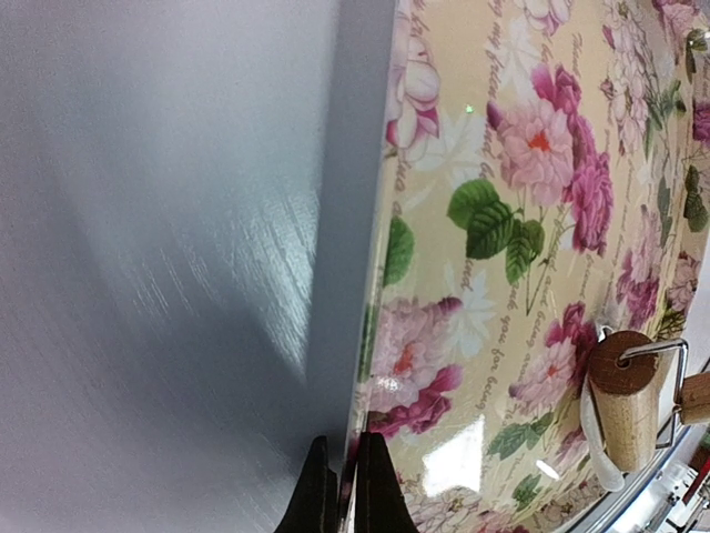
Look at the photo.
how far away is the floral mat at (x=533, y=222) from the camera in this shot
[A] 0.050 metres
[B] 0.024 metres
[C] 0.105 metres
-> C
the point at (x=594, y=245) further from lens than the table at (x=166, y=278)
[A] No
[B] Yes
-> B
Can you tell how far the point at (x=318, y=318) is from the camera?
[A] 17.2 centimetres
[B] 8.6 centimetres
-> B
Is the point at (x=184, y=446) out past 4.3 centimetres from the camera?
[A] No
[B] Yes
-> B
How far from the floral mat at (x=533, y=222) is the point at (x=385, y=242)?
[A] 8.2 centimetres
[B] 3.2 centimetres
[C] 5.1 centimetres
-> C
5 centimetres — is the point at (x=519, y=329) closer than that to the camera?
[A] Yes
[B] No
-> B
